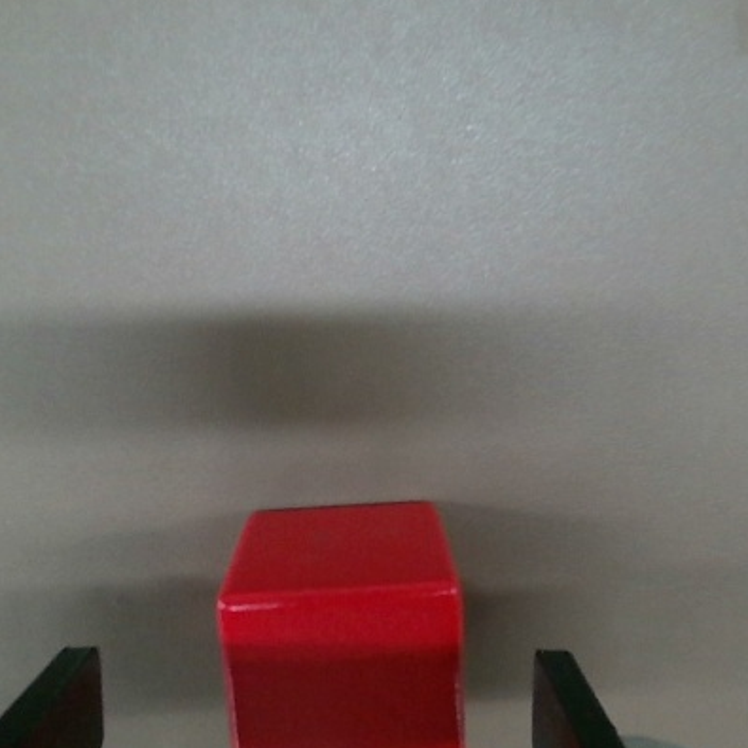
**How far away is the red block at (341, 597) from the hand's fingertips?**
27 millimeters

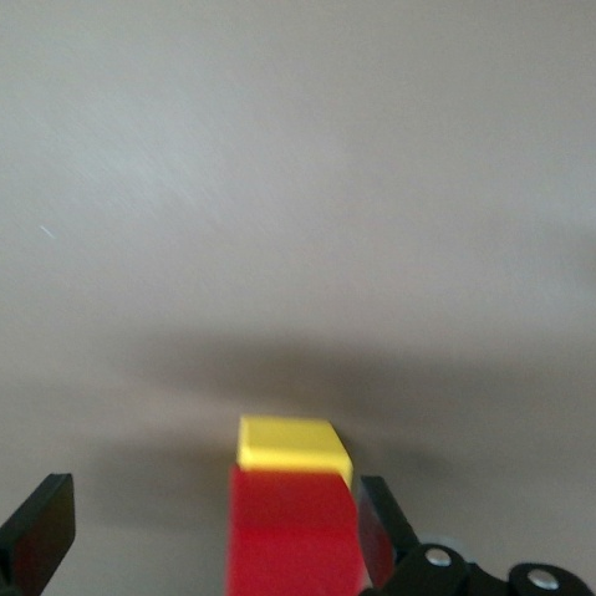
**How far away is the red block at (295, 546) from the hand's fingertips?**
47 millimeters

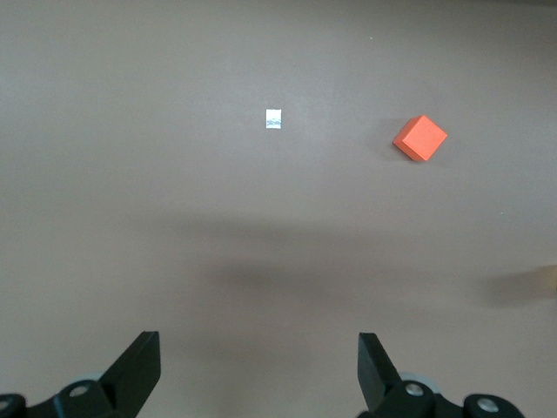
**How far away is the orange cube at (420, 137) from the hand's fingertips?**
434 millimeters

